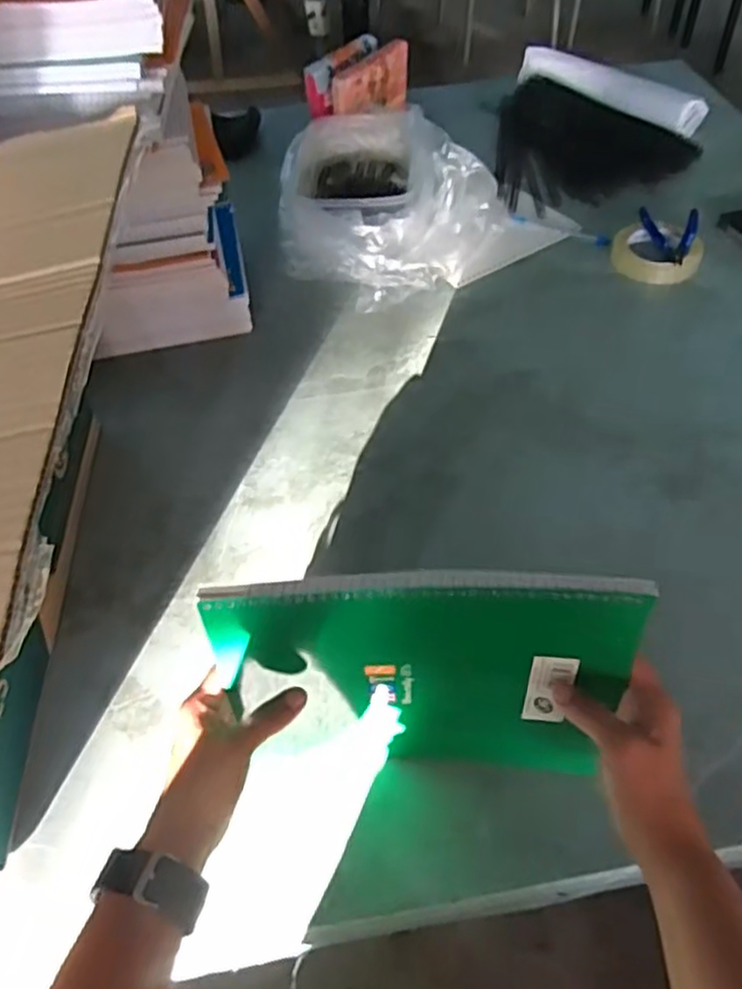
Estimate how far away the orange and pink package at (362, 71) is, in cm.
104.3
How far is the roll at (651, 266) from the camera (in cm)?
86.4
